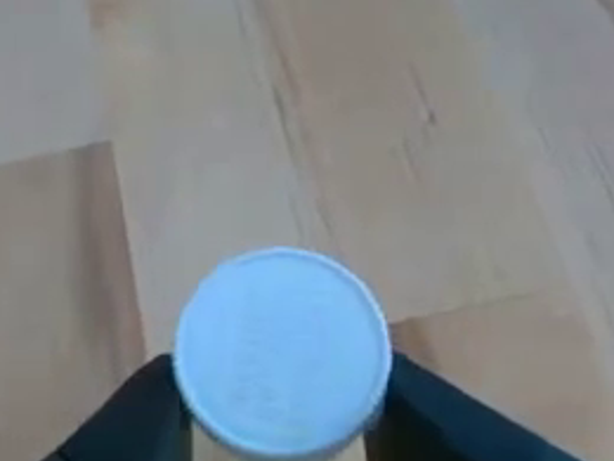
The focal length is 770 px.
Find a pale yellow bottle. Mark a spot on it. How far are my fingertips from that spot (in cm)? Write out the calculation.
Where the fingertips would meet: pixel (288, 385), depth: about 10.9 cm
Pale yellow bottle: pixel (279, 367), depth: about 8.9 cm
Ahead = object depth - fingertip depth = 8.9 - 10.9 = -2.0 cm
Right of the fingertips: about -0.3 cm
Down from the fingertips: about -0.5 cm
Straight-line distance = sqrt(ahead^2 + right^2 + down^2) = sqrt((-2.0)^2 + (-0.3)^2 + (-0.5)^2) = 2.1 cm
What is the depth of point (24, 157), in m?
0.18
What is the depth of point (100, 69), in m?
0.19
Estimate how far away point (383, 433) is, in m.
0.09
